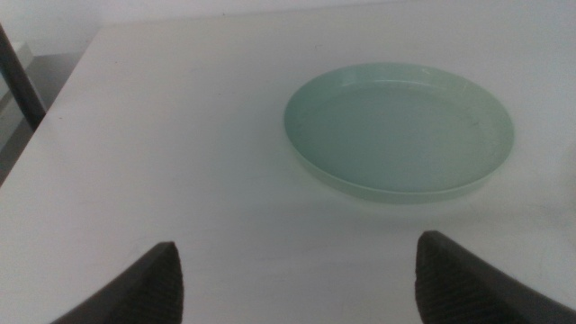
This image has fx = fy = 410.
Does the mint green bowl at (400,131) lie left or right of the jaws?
right
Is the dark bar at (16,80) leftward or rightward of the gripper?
left
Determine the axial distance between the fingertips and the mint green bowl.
244 mm
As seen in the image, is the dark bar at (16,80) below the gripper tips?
no
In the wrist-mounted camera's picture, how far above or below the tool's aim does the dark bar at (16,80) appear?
up: 7 mm
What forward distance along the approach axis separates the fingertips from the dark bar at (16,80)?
284 mm
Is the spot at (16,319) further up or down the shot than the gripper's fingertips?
down
